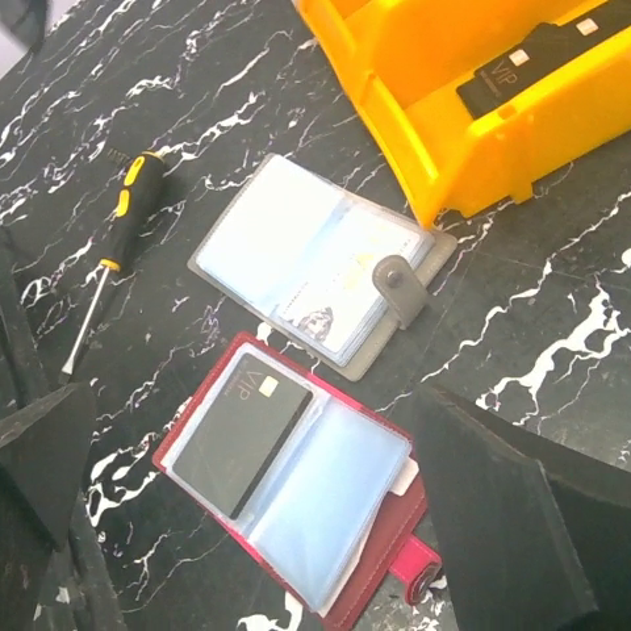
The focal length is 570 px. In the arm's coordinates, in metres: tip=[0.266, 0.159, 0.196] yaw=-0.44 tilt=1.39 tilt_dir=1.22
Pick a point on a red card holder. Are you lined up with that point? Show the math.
Red card holder: at (395, 552)
Where the gripper would land if lowered straight down: (389, 495)
Gap right in the image ≈ -0.005 m
Gap up in the image ≈ -0.024 m
Image right, in the arm's axes = (cos(yaw), sin(yaw)) = (cos(-0.44), sin(-0.44)) = (0.905, -0.426)
Image up, in the arm's axes = (-sin(yaw), cos(yaw)) = (0.426, 0.905)
Move = gap right × image right + gap up × image up = -0.005 × (0.905, -0.426) + (-0.024) × (0.426, 0.905) = (-0.015, -0.020) m
Goal = tip + move = (0.266, 0.159) + (-0.015, -0.020) = (0.251, 0.139) m
Length of the move = √((-0.015)² + (-0.020)²) = 0.025 m
Lined up (within 0.02 m)? 0.025 ≥ 0.02, so no
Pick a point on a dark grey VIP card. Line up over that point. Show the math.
Dark grey VIP card: at (255, 410)
Where the gripper would land if lowered straight down: (389, 495)
Gap right in the image ≈ -0.076 m
Gap up in the image ≈ 0.059 m
Image right, in the arm's axes = (cos(yaw), sin(yaw)) = (cos(-0.44), sin(-0.44)) = (0.905, -0.426)
Image up, in the arm's axes = (-sin(yaw), cos(yaw)) = (0.426, 0.905)
Move = gap right × image right + gap up × image up = -0.076 × (0.905, -0.426) + 0.059 × (0.426, 0.905) = (-0.044, 0.086) m
Goal = tip + move = (0.266, 0.159) + (-0.044, 0.086) = (0.222, 0.245) m
Length of the move = √((-0.044)² + 0.086²) = 0.097 m
Lined up before moving (within 0.02 m)? 0.097 ≥ 0.02, so no
